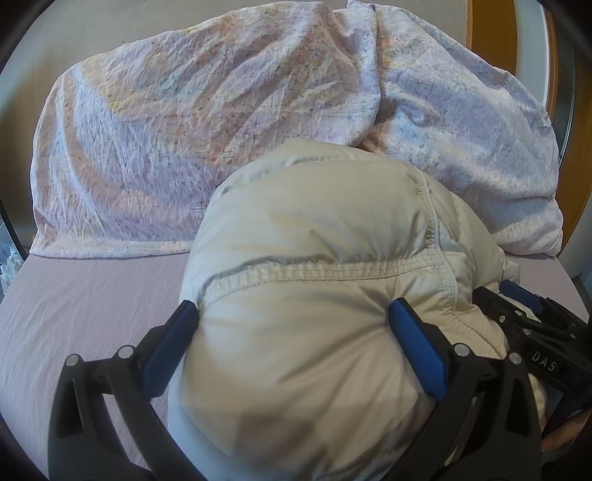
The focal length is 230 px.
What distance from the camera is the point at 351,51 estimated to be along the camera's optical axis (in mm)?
201

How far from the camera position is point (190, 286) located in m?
0.11

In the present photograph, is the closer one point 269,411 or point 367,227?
point 269,411

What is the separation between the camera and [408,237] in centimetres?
11.7

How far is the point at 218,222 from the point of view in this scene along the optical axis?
0.405 ft

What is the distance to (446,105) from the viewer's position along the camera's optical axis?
8.14 inches

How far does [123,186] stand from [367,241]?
25.9cm

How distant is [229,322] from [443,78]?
342 mm

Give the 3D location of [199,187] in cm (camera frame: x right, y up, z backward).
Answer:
(-9.5, 5.4, -20.8)

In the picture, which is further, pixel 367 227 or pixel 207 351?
pixel 367 227

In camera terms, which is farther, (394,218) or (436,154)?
(436,154)

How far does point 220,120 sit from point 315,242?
0.17 meters

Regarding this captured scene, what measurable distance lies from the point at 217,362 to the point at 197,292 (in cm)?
3.9

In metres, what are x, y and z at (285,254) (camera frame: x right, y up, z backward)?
(-0.004, -0.006, -0.100)

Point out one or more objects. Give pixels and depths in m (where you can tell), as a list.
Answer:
- mauve bedsheet [85, 303]
- crumpled floral duvet [222, 111]: 0.188 m

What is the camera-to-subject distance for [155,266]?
0.707 feet

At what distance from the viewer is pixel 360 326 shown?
3.79 inches

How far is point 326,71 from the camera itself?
199mm
